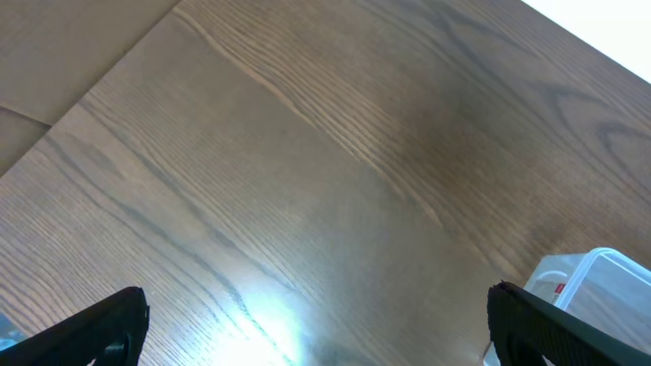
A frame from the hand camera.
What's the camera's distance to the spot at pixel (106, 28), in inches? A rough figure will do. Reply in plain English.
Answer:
The spot at pixel (106, 28) appears at a camera distance of 20 in.
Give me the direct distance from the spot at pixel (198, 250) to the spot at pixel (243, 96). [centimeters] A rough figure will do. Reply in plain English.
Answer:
From the spot at pixel (198, 250) to the spot at pixel (243, 96) it is 22 cm.
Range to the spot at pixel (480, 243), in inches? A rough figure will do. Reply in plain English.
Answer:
Seen from the camera, the spot at pixel (480, 243) lies at a depth of 17 in.
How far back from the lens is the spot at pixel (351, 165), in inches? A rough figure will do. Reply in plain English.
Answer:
The spot at pixel (351, 165) lies at roughly 18 in from the camera.
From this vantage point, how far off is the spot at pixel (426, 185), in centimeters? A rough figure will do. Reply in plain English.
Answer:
From where the picture was taken, the spot at pixel (426, 185) is about 45 cm away.
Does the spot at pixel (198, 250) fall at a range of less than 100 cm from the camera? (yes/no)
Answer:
yes
